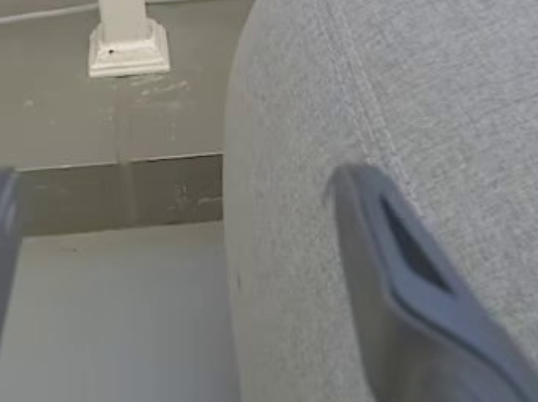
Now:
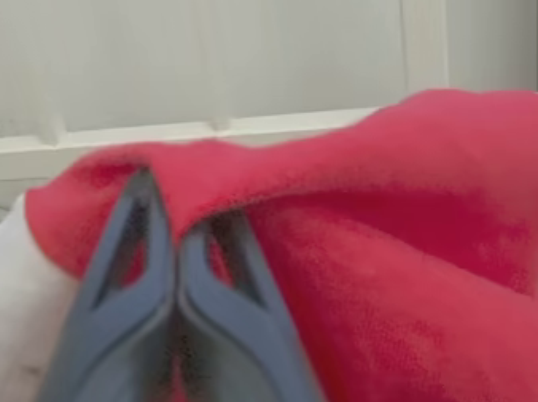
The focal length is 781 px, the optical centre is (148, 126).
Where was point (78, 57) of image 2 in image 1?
out of view
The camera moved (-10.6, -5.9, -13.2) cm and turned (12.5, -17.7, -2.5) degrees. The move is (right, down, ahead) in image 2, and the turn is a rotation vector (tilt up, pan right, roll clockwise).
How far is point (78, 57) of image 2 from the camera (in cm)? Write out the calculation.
Match in image 1: out of view, so can't triangulate
Estimated depth ≈ 107.4 cm
